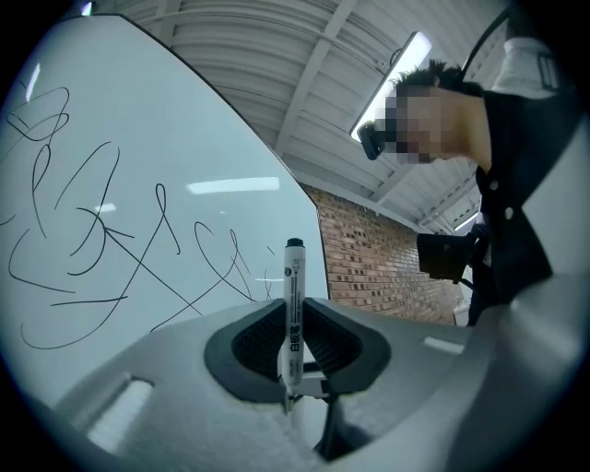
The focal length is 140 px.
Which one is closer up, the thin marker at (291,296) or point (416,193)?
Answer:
The thin marker at (291,296).
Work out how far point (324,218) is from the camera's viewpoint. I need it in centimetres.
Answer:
About 140.2 centimetres.
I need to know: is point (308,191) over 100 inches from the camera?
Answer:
No.
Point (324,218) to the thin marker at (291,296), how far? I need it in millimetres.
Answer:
About 1355 millimetres.
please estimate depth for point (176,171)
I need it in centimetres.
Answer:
About 15.2 centimetres.
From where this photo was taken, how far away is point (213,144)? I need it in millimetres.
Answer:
About 227 millimetres.
